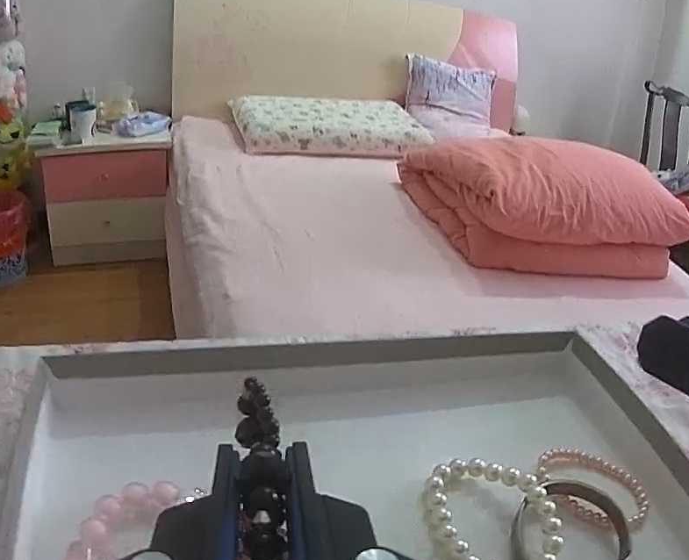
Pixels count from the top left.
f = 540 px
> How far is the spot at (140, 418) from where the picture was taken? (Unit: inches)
9.9
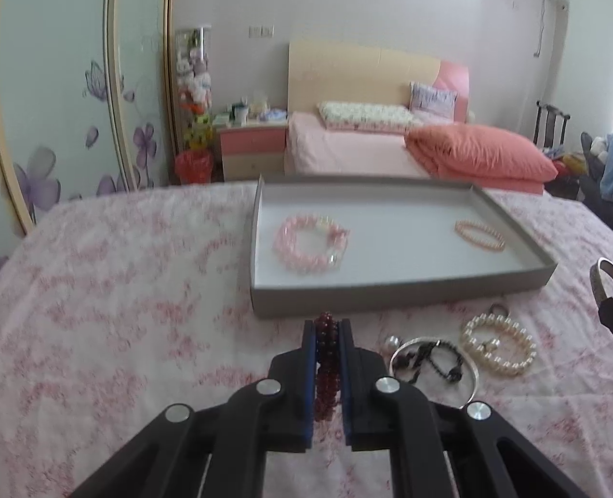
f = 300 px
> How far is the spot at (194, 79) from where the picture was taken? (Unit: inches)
64.8
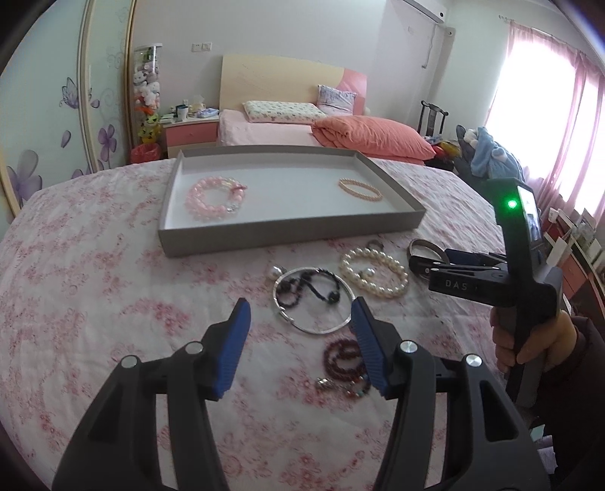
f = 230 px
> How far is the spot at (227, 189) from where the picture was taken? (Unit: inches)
11.7
